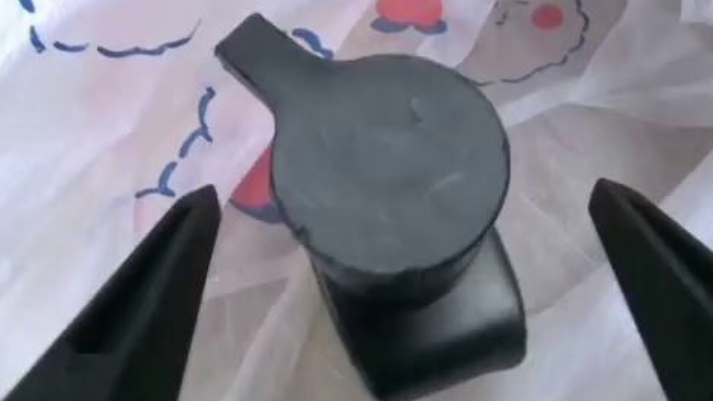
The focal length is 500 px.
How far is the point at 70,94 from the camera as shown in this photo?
116 millimetres

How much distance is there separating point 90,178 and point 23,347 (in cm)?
5.4

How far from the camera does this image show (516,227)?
182 millimetres

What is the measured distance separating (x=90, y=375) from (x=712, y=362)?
95 millimetres

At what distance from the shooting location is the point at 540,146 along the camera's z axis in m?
0.191

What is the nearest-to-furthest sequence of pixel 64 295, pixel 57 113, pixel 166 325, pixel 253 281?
pixel 166 325
pixel 57 113
pixel 64 295
pixel 253 281

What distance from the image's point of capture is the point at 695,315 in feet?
0.267

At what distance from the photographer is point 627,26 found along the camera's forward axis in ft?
0.643

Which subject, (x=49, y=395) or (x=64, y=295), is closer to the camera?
(x=49, y=395)

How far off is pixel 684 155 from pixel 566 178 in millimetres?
39

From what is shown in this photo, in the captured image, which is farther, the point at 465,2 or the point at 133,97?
the point at 465,2

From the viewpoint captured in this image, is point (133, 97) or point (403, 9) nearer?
point (133, 97)

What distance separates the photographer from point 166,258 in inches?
3.80

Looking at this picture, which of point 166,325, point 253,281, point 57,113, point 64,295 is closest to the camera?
point 166,325

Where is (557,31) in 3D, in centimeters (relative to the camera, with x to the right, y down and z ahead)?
(8.1, -6.8, 20.4)

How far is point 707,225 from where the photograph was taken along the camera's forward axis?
135mm

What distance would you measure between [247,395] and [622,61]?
0.187 m

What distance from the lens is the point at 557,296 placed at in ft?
0.541

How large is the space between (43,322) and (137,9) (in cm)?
9.2

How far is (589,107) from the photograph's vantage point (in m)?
0.192

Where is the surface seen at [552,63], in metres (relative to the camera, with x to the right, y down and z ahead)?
(0.078, -0.055, 0.200)

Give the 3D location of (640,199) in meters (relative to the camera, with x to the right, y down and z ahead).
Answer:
(0.062, 0.000, 0.107)

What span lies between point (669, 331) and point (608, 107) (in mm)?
124
